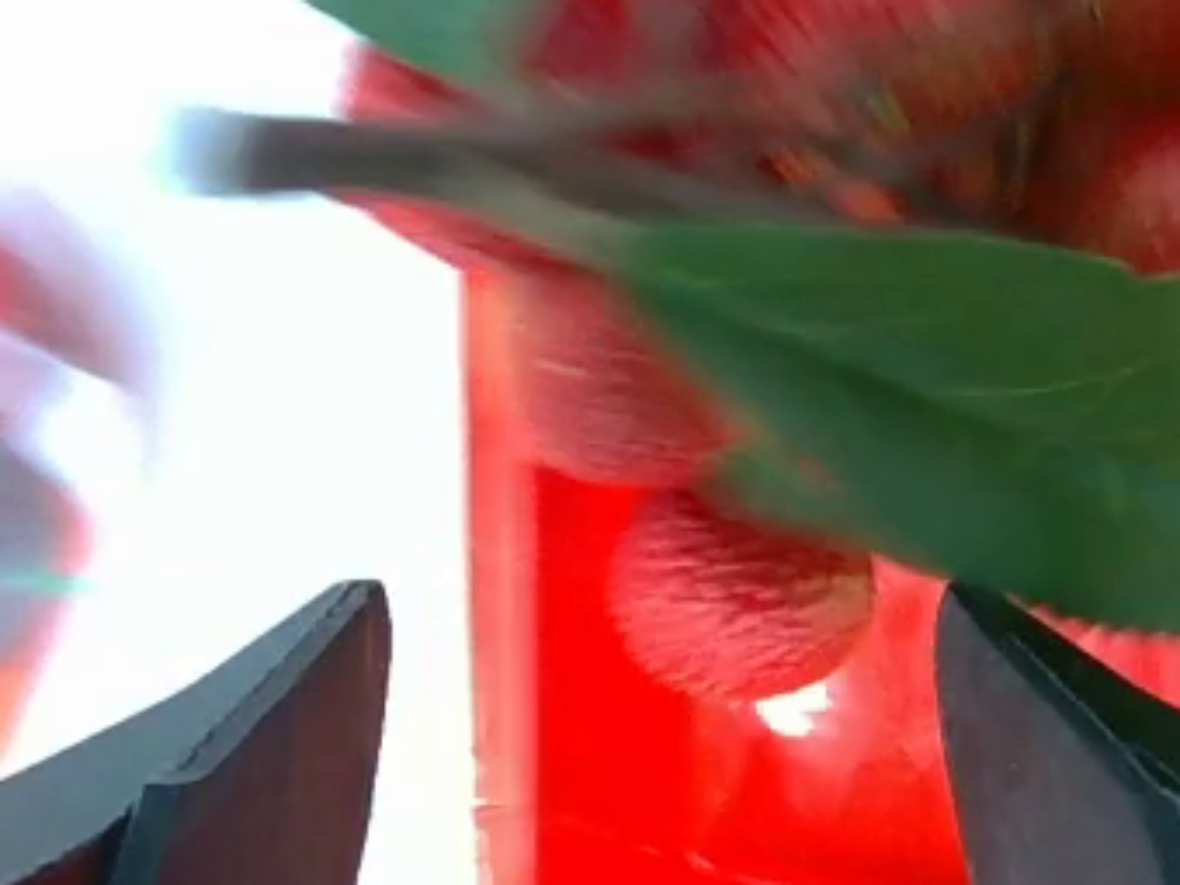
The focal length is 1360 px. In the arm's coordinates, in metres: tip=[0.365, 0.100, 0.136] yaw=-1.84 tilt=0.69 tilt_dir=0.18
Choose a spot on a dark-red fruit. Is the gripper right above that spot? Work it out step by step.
Dark-red fruit: at (734, 612)
Going straight down, the gripper lands at: (753, 514)
Gap right in the image ≈ -0.001 m
Gap up in the image ≈ -0.014 m
Image right, in the arm's axes = (cos(yaw), sin(yaw)) = (cos(-1.84), sin(-1.84)) = (-0.266, -0.964)
Image up, in the arm's axes = (-sin(yaw), cos(yaw)) = (0.964, -0.266)
Move = gap right × image right + gap up × image up = -0.001 × (-0.266, -0.964) + (-0.014) × (0.964, -0.266) = (-0.013, 0.005) m
Target = tip + move = (0.365, 0.100) + (-0.013, 0.005) = (0.352, 0.105) m
Distance to move = √((-0.013)² + 0.005²) = 0.014 m
Lined up (within 0.02 m)? 0.014 < 0.02, so yes
